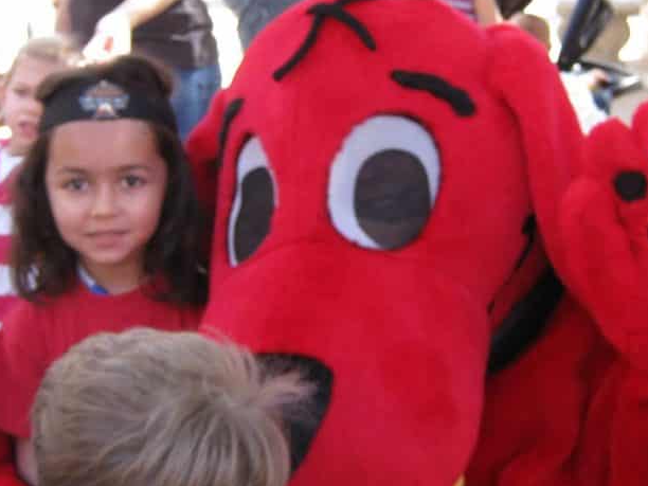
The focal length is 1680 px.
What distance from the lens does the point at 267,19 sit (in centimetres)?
472

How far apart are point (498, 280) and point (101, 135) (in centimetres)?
67

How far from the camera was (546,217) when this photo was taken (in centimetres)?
220

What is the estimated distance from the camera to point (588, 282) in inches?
81.3

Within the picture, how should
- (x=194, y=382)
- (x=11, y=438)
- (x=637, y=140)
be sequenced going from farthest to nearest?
(x=11, y=438) → (x=637, y=140) → (x=194, y=382)

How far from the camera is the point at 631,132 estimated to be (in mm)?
2027

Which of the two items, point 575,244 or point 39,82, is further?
point 39,82

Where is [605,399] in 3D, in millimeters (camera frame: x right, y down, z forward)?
(369, 206, 2200)

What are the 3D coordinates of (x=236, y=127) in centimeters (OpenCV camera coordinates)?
(-13, -17, 242)

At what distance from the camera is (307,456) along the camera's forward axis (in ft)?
6.29

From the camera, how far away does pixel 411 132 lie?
225cm

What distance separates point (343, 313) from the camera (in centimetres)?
206

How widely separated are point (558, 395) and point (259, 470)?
792 millimetres

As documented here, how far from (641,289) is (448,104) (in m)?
0.41

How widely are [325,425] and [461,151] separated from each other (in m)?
0.48

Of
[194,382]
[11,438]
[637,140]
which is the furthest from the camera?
[11,438]

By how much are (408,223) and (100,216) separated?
534 millimetres

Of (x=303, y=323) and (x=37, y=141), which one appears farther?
(x=37, y=141)

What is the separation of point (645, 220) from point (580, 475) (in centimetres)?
44

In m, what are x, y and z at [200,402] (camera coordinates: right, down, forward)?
(-0.11, 0.14, 1.53)

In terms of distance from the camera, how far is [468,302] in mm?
2167

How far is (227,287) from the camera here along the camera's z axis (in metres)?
2.23
